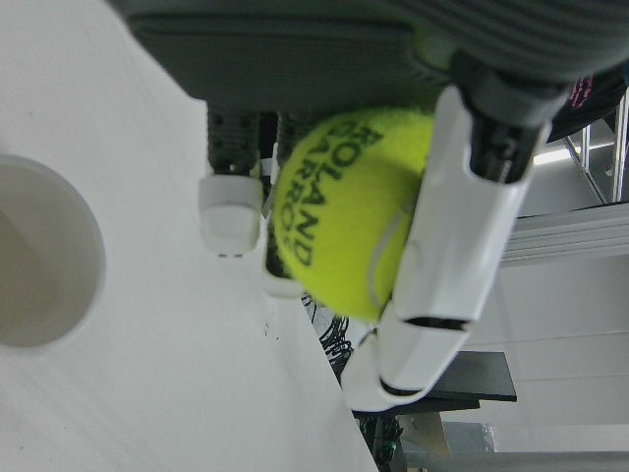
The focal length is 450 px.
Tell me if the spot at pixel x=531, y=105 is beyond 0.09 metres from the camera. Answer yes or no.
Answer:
No.
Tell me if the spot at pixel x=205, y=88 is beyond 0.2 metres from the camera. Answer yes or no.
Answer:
No.
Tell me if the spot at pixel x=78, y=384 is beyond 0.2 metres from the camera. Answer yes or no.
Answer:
Yes.
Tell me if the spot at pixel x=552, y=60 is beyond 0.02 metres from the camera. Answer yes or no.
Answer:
Yes.
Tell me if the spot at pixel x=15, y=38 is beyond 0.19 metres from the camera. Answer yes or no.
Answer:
Yes.
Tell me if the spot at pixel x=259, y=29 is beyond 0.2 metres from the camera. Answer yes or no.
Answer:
No.
